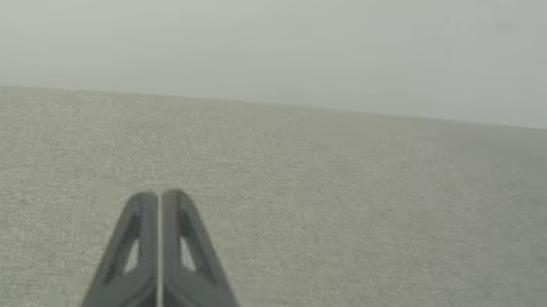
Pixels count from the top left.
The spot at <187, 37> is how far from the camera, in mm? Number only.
661

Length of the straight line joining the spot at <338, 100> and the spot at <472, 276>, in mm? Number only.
471

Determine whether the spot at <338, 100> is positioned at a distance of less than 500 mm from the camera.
no

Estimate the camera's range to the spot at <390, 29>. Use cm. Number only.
73.1

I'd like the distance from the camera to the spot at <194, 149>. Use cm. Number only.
38.1

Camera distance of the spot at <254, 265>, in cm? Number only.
28.2

